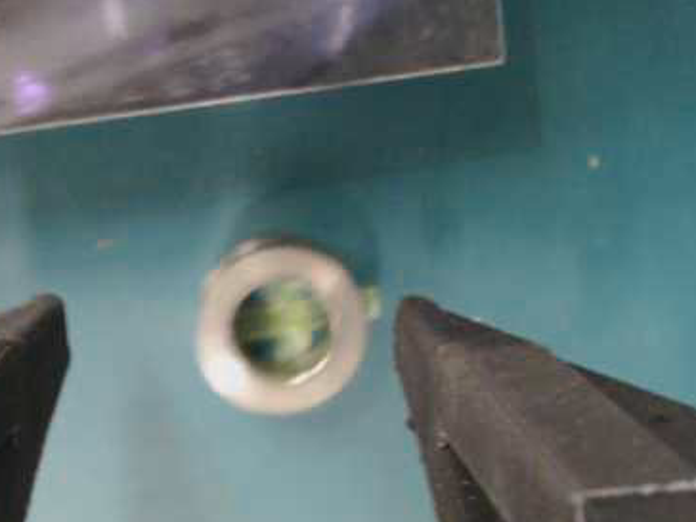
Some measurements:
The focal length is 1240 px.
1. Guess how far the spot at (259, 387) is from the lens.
189 millimetres
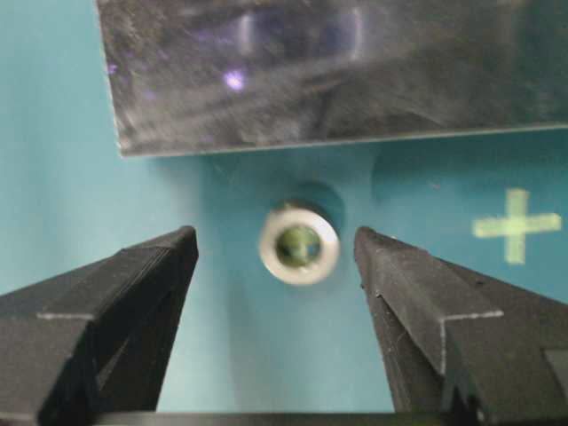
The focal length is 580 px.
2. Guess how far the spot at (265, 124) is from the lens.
155 millimetres
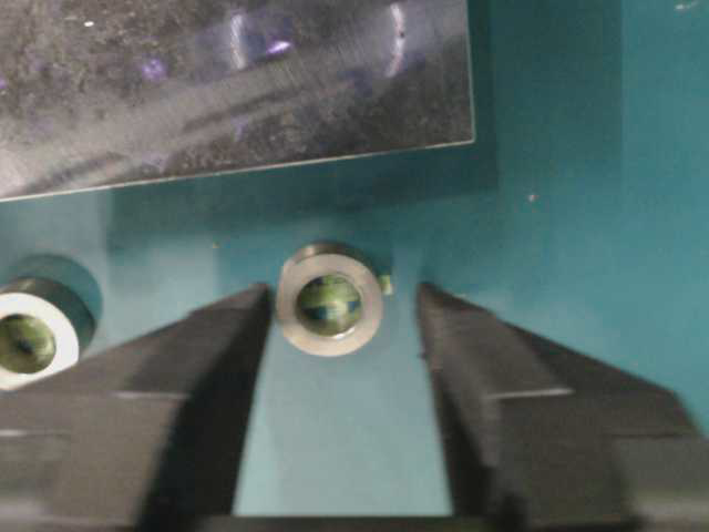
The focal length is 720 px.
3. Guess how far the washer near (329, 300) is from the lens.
174 millimetres
